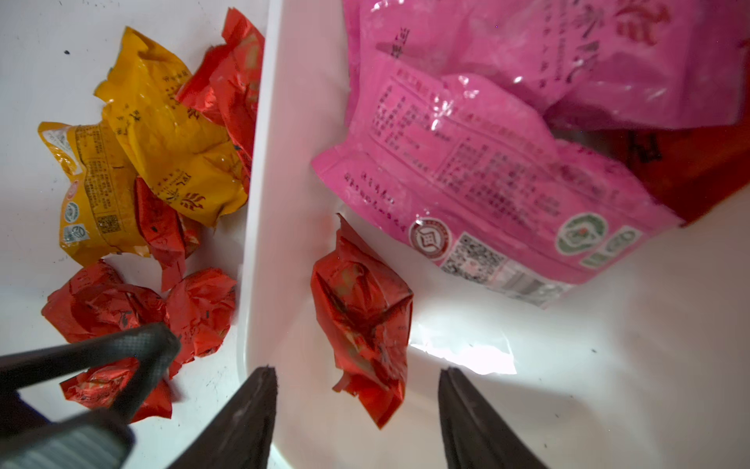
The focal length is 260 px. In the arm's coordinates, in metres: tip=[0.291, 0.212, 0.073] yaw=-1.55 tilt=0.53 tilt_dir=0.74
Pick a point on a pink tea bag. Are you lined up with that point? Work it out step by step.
Pink tea bag: at (524, 212)
Where the gripper would land: (385, 351)
Offset right in the picture ~ 0.049 m
Offset up in the picture ~ 0.058 m
Picture right, in the arm's axes = (cos(yaw), sin(yaw)) = (cos(-1.55), sin(-1.55)) = (0.021, -1.000)
Picture up, in the arm's axes = (-sin(yaw), cos(yaw)) = (1.000, 0.021)
Move = offset right * picture right + offset up * picture up = 0.049 * (0.021, -1.000) + 0.058 * (1.000, 0.021) = (0.059, -0.048) m
Target = tip + move = (0.291, 0.212) + (0.059, -0.048) = (0.350, 0.164) m
Distance to move = sqrt(0.059**2 + (-0.048)**2) = 0.076 m
Lined up (within 0.02 m)? 0.076 >= 0.02, so no
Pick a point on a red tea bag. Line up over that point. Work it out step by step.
Red tea bag: at (363, 297)
Where the gripper would land: (385, 351)
Offset right in the picture ~ -0.014 m
Offset up in the picture ~ 0.020 m
Picture right, in the arm's axes = (cos(yaw), sin(yaw)) = (cos(-1.55), sin(-1.55)) = (0.021, -1.000)
Picture up, in the arm's axes = (-sin(yaw), cos(yaw)) = (1.000, 0.021)
Move = offset right * picture right + offset up * picture up = -0.014 * (0.021, -1.000) + 0.020 * (1.000, 0.021) = (0.020, 0.014) m
Target = tip + move = (0.291, 0.212) + (0.020, 0.014) = (0.311, 0.226) m
Distance to move = sqrt(0.020**2 + 0.014**2) = 0.024 m
Already lined up (within 0.02 m)? 0.024 >= 0.02, so no
